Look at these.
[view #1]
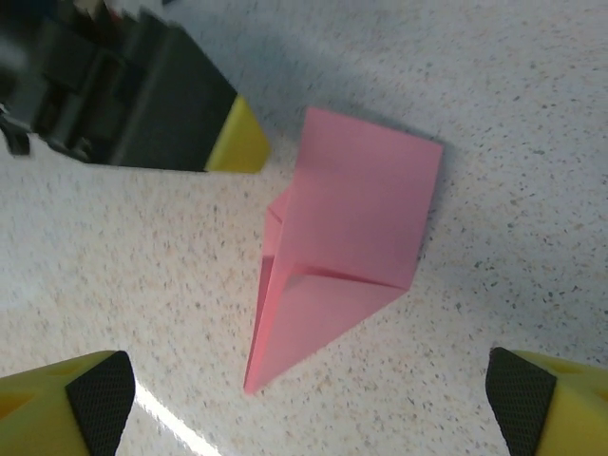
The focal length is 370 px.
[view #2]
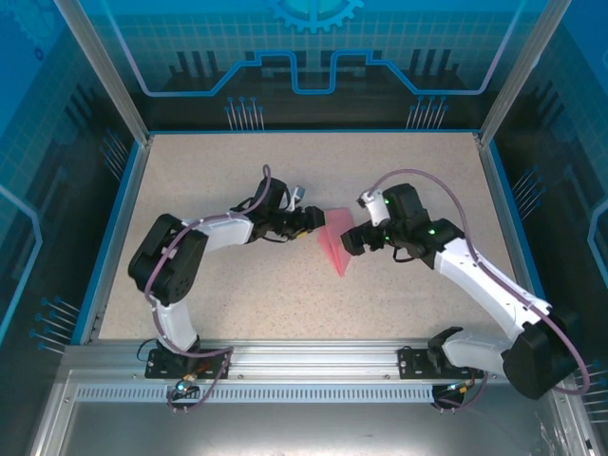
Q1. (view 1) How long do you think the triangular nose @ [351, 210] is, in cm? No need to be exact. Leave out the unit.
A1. 15

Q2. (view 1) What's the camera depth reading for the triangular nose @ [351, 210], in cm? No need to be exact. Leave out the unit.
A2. 24

